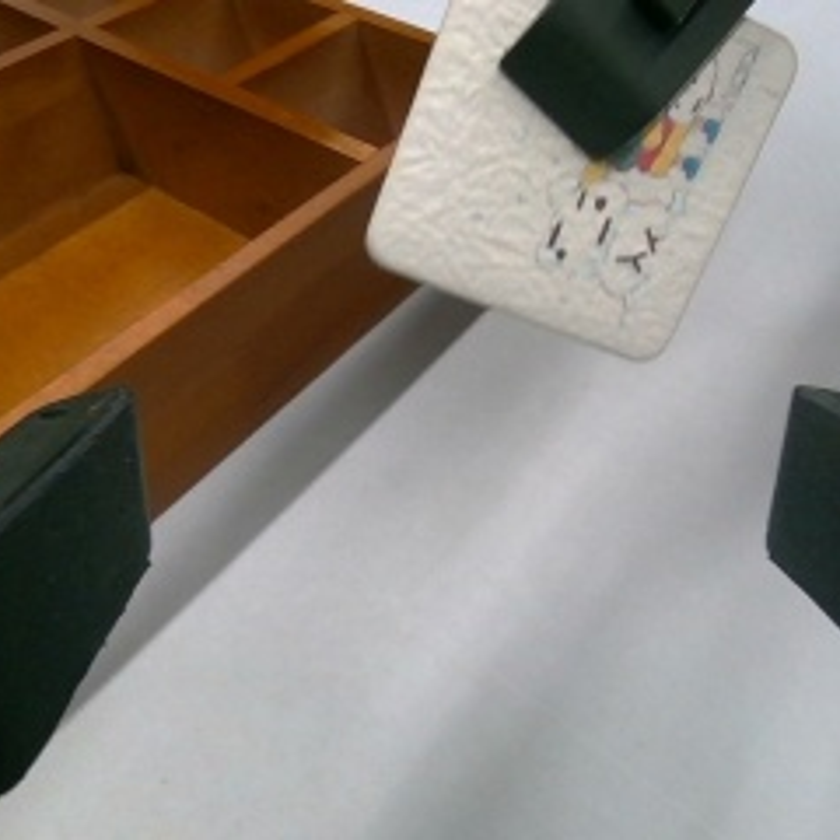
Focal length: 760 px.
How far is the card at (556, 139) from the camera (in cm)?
12.9
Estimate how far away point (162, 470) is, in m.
0.180
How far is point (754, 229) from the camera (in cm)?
25.8
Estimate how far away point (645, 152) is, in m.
0.126
